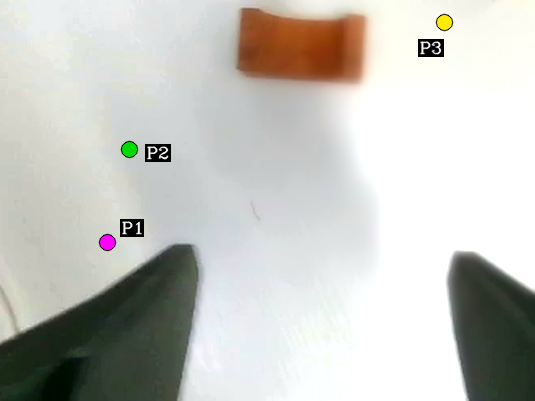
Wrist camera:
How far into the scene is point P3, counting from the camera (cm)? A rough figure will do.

~31 centimetres.

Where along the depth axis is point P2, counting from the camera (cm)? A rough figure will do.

~34 centimetres.

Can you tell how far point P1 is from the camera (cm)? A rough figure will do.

~34 centimetres.

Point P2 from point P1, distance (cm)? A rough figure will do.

~5 centimetres.

